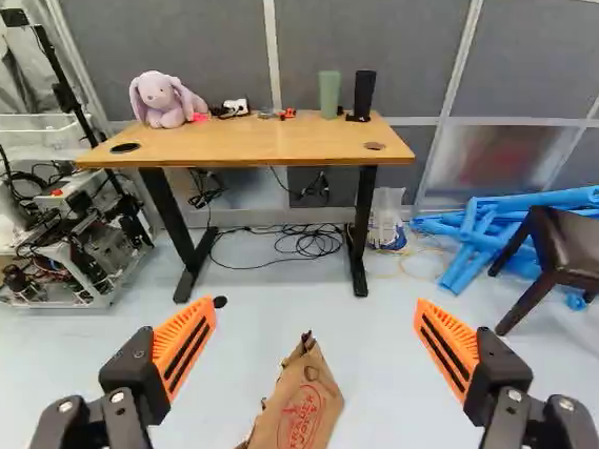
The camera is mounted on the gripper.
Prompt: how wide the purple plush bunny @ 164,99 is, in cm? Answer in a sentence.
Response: The real width of the purple plush bunny @ 164,99 is roughly 21.9 cm.

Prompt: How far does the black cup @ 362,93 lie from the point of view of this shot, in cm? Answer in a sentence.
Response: The black cup @ 362,93 sits 110.7 cm from the camera.

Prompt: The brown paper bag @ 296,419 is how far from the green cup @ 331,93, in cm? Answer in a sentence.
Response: Taking depth into account, the green cup @ 331,93 and the brown paper bag @ 296,419 are 119.7 cm apart.

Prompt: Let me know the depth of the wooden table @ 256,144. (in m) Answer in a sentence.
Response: Looking through the camera, the wooden table @ 256,144 is about 0.868 m away.

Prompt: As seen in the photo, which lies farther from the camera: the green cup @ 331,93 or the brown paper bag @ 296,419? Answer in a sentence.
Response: Measured from the camera, the farther of the green cup @ 331,93 and the brown paper bag @ 296,419 is the green cup.

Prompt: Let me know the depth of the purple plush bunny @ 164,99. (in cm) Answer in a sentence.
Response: The camera is separated from the purple plush bunny @ 164,99 by 93.6 cm.

